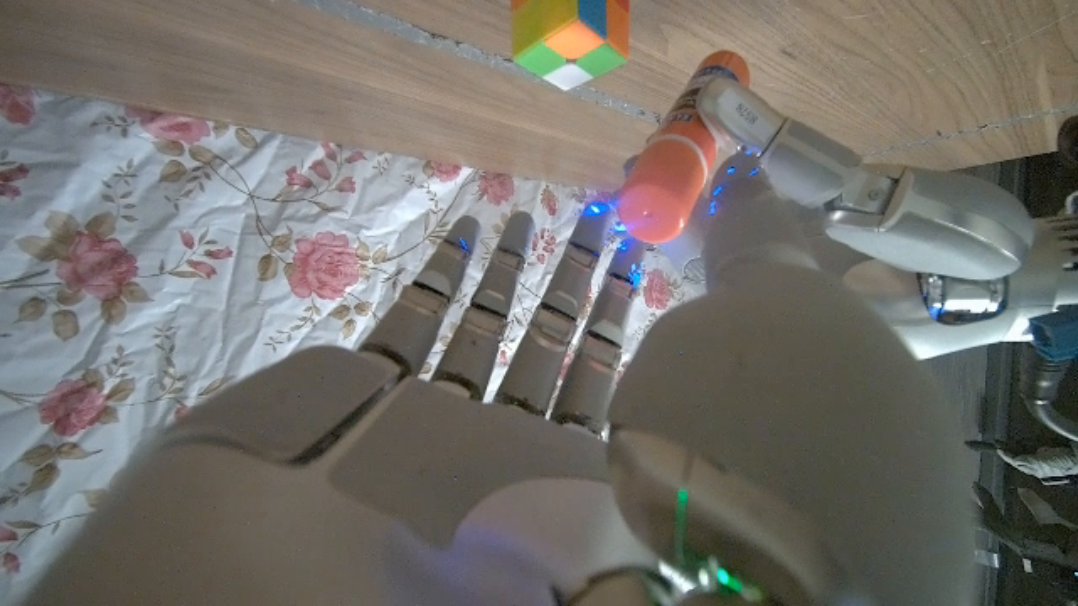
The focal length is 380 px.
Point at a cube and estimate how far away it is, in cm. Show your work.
Pixel: (570, 32)
Opposite edges: (512, 44), (627, 44)
Span in pixels = 627 - 512 = 115 px
Physical span ~ 6.4 cm
Depth = focal length * physical span / span in pixels = 380 * 6.4 / 115 = 21.1 cm
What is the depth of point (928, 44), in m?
0.29
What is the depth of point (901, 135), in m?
0.47
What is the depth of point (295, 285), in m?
0.45
